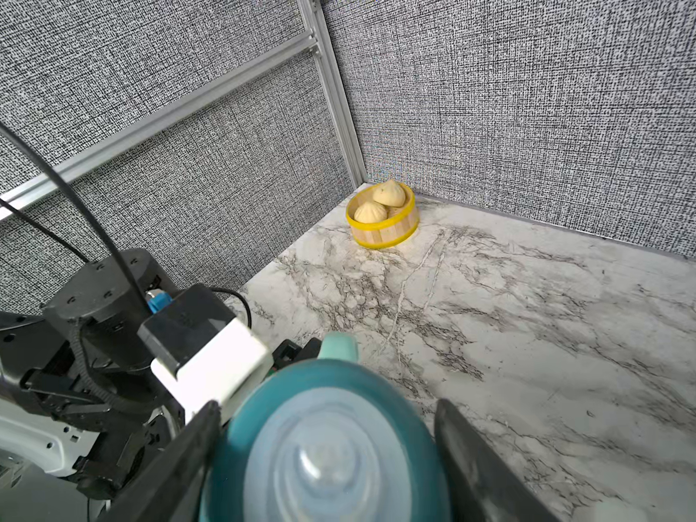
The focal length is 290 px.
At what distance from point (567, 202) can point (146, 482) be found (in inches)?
26.12

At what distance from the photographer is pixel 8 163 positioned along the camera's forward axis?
45.2cm

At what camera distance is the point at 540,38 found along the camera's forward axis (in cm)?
44.9

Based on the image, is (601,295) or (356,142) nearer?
(601,295)

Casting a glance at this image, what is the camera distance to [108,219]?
22.50 inches

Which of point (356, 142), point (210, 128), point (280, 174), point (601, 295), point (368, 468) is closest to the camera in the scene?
point (368, 468)

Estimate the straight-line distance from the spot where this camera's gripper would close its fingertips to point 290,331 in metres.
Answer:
0.523

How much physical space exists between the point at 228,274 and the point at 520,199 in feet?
2.339

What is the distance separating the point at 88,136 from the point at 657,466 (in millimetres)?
924

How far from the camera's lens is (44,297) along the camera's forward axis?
539 mm

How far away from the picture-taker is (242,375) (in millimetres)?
119

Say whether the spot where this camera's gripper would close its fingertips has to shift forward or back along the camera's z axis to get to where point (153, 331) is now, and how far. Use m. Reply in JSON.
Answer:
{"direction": "forward", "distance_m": 0.023}

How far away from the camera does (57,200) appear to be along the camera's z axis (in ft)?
1.672

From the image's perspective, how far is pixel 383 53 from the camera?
67.0cm

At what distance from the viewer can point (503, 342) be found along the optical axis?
0.461 metres

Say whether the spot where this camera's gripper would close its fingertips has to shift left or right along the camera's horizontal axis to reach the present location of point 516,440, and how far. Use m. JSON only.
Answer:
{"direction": "right", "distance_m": 0.208}

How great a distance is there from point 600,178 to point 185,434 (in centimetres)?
62.6

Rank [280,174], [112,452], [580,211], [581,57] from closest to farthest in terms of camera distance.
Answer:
[112,452]
[581,57]
[580,211]
[280,174]

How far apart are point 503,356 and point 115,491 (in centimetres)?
56.3

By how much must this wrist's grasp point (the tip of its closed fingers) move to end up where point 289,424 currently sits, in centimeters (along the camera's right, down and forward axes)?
(-0.9, -0.9, -2.2)

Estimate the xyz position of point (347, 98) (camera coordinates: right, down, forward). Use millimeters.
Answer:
(-4, -441, 843)

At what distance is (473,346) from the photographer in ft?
1.540

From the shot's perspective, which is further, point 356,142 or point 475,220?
point 356,142

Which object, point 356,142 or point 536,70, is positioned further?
point 356,142

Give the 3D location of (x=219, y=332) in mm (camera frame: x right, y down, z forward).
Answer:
(-55, 28, 122)

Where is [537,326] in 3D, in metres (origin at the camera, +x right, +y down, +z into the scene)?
(0.283, 0.091, 0.464)

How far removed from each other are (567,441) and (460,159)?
510mm
